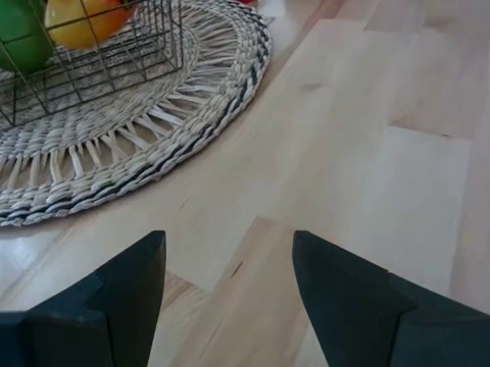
Depth-wise, along the approach, the woven tray near (26, 176) lies in front of the fingers by 10.9 cm.
Relative to the end effector, the woven tray near (26, 176) falls on the left.
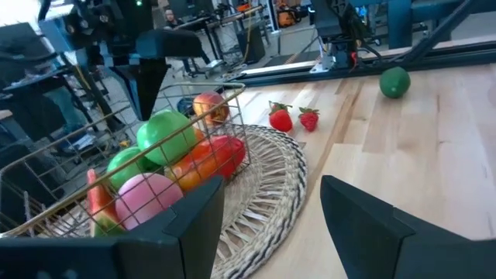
Depth-wise, along the approach, the woven tray near (266, 191) lies in front of the fingers by 19.0 cm.
Relative to the end effector, the apple near (167, 120) falls on the left.
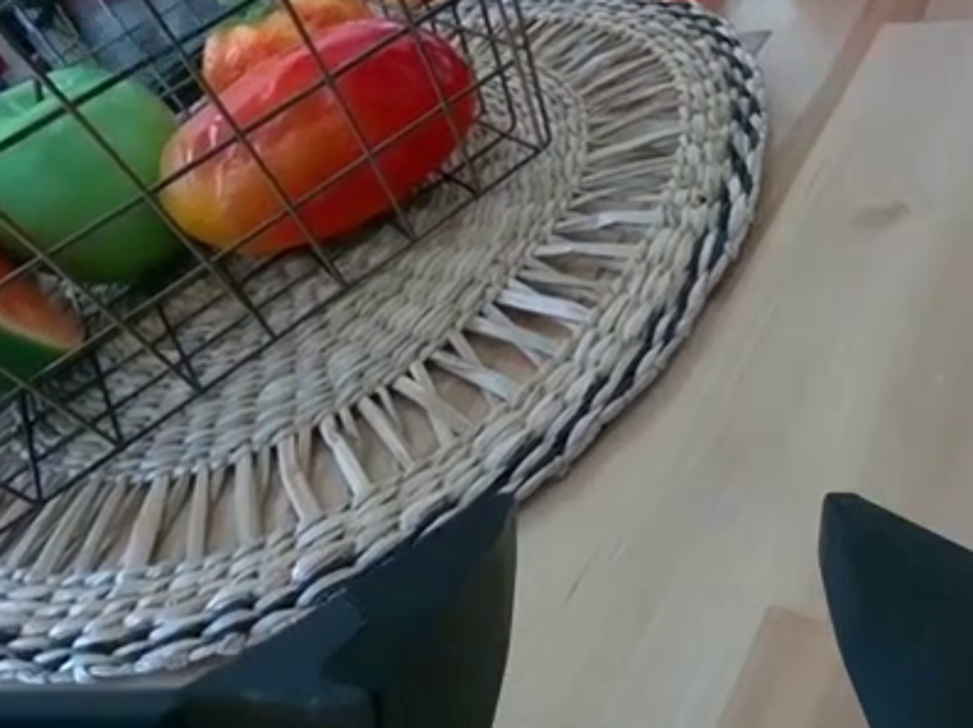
Depth-wise, along the approach, the woven tray near (439, 390) lies in front of the fingers by 11.3 cm.
Relative to the end effector, the woven tray near (439, 390) falls on the left.
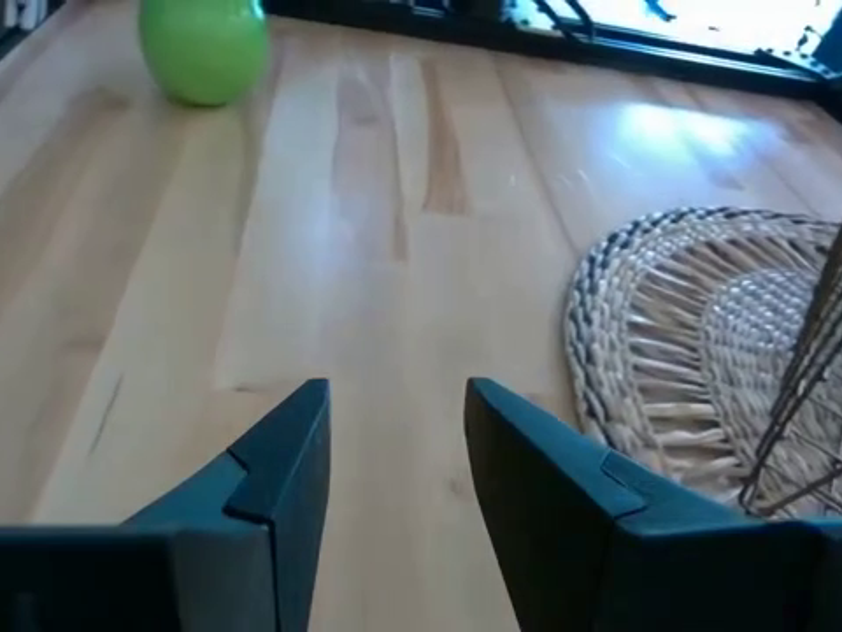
Depth-wise, along the approach, the green ball-shaped fruit near (204, 35) lies in front of the fingers by 28.1 cm.
Relative to the end effector, the green ball-shaped fruit near (204, 35) falls on the left.
